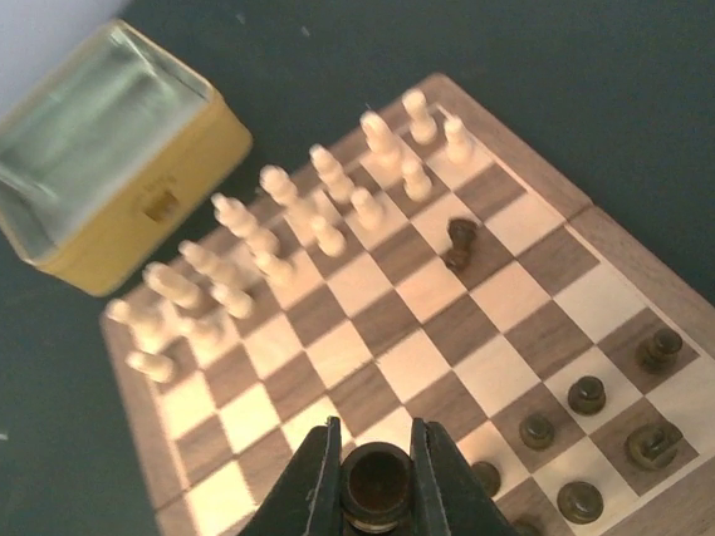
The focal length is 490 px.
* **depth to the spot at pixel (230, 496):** 25cm
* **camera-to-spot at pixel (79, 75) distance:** 45cm
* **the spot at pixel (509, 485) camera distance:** 22cm
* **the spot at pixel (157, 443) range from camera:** 28cm
